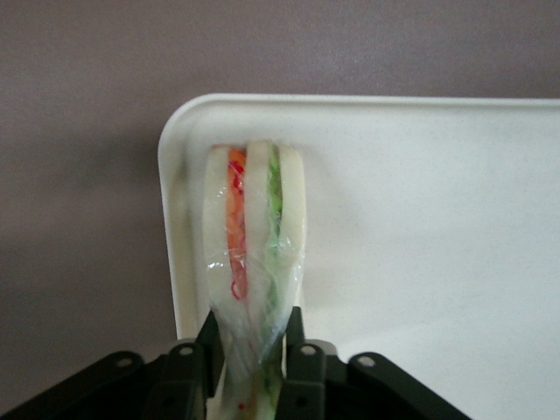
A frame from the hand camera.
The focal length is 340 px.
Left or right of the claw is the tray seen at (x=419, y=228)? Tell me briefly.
Right.
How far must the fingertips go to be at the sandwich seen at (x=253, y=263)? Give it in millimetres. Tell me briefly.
It measures 42 mm.
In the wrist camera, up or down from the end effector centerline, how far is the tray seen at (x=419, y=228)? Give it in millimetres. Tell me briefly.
36 mm up in the wrist view.
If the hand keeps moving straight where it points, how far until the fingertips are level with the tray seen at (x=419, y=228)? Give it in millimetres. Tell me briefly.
51 mm forward.
